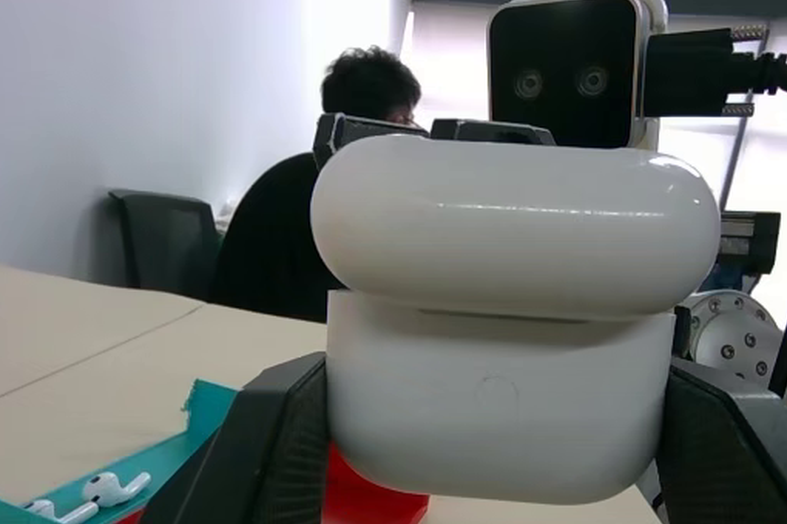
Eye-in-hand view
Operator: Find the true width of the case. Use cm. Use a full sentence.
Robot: The width of the case is 4.9 cm.
